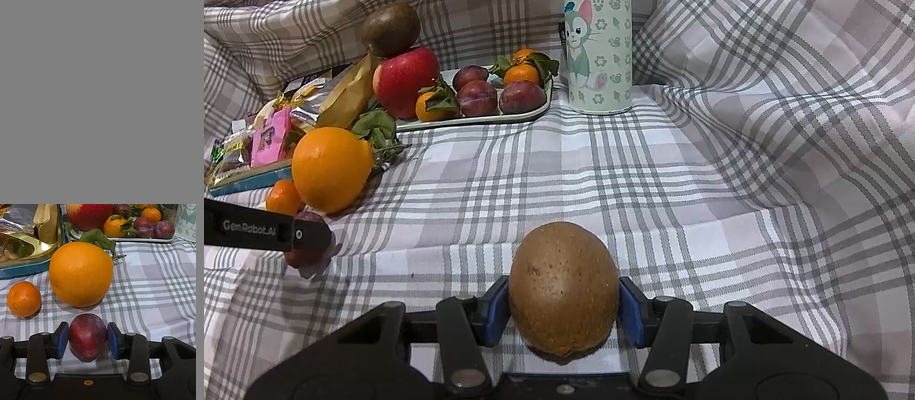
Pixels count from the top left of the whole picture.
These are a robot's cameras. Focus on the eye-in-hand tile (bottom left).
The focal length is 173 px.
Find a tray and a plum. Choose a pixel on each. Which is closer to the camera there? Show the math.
Tray: pixel (134, 239), depth ≈ 26.3 cm
Plum: pixel (88, 338), depth ≈ 13.4 cm
Depths: 13.4 < 26.3
Closer to the camera: plum
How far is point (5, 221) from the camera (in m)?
0.22
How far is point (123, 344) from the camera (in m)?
0.10
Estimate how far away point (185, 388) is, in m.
0.05
